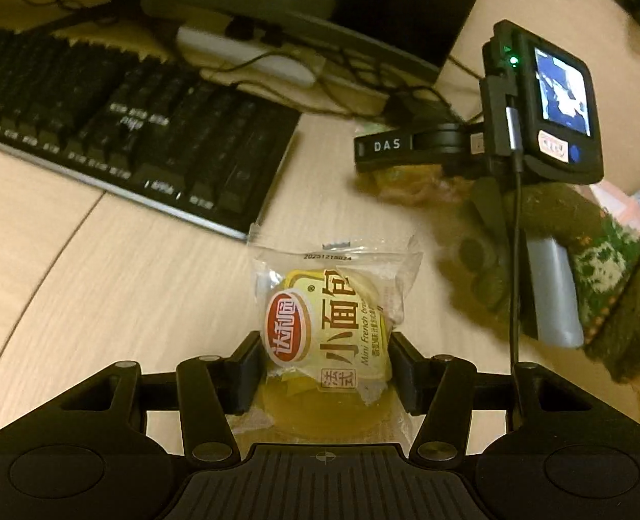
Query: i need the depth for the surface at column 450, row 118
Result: 43.3 centimetres
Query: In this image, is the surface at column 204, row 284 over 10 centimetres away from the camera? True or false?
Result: true
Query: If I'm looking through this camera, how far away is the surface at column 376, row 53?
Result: 31.0 centimetres
